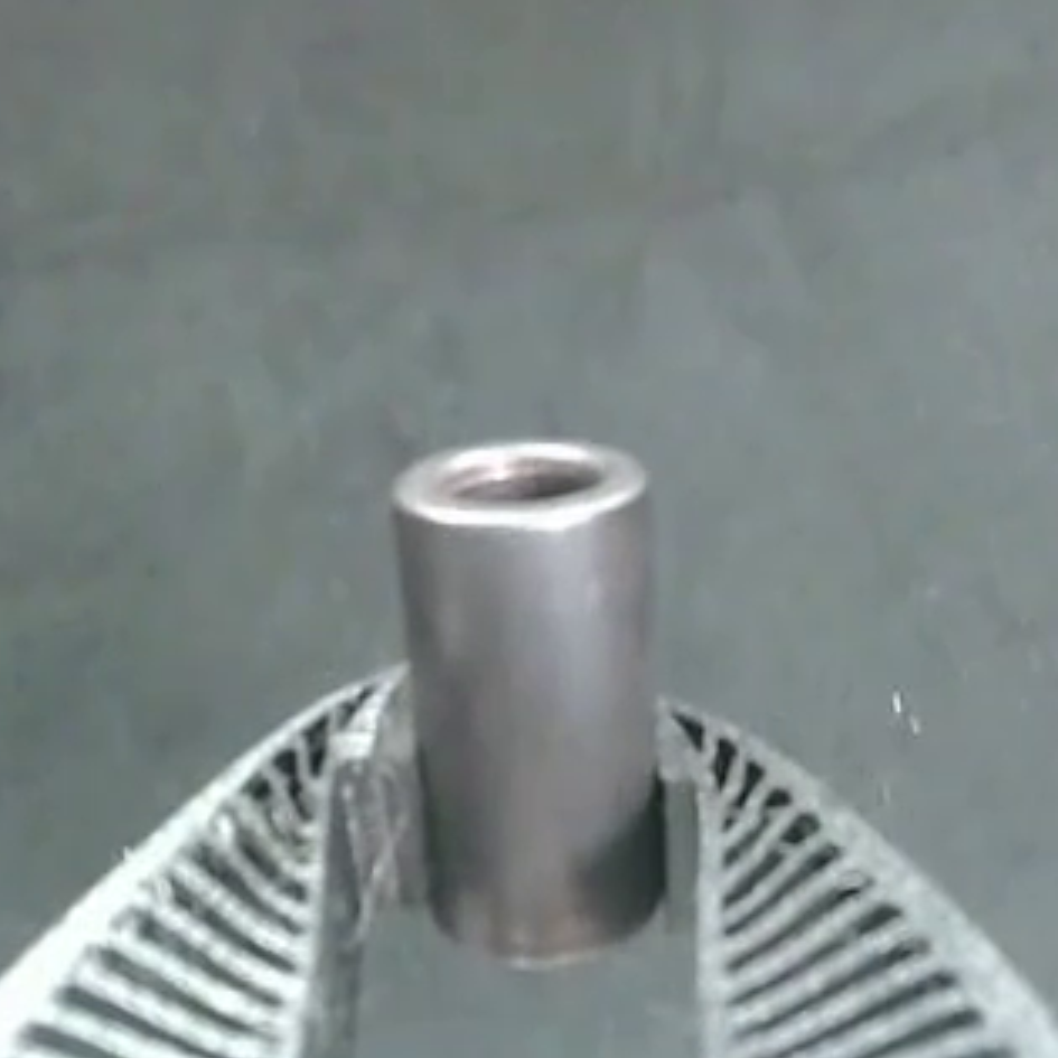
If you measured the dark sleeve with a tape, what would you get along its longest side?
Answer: Maybe 0.040m.
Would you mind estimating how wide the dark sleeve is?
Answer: About 0.019m.
